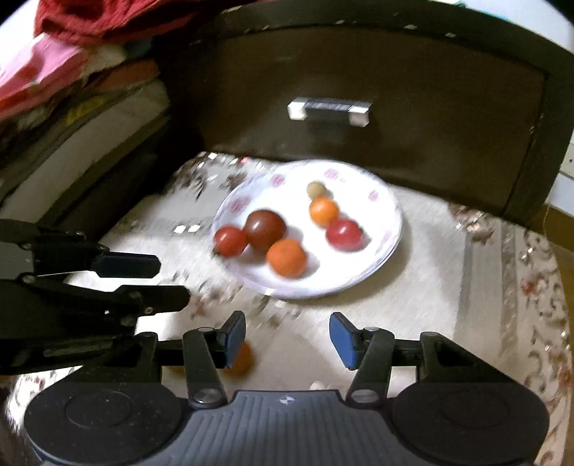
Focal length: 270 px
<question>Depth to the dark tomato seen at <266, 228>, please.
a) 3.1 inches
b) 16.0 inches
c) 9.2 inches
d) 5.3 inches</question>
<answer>c</answer>
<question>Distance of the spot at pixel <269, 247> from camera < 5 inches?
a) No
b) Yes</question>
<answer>a</answer>
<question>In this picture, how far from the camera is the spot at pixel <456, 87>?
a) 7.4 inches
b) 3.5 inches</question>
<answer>a</answer>
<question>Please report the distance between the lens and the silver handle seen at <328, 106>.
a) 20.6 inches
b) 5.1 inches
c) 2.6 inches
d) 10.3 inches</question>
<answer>d</answer>
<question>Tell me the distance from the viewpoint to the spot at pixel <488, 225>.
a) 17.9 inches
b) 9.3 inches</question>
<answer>b</answer>
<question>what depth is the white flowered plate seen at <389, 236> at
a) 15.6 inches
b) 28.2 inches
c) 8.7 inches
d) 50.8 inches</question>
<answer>c</answer>
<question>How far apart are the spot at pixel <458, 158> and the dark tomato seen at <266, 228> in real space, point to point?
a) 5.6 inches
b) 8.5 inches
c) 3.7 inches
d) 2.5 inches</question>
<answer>b</answer>
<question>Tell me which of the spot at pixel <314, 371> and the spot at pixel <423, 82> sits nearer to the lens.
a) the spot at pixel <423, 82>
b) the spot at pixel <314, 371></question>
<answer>b</answer>
